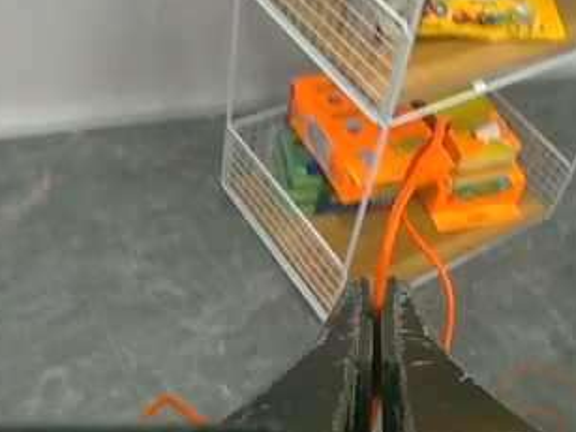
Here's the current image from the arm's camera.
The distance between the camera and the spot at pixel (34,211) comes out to 0.715 metres.
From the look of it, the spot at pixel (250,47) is 0.825 metres from the camera.
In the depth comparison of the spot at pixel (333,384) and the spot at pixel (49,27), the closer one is the spot at pixel (333,384).
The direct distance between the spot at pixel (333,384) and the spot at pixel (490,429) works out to 0.023 metres.
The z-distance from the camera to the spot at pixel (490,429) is 0.076 metres.
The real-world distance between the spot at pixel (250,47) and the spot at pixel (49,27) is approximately 0.207 metres.
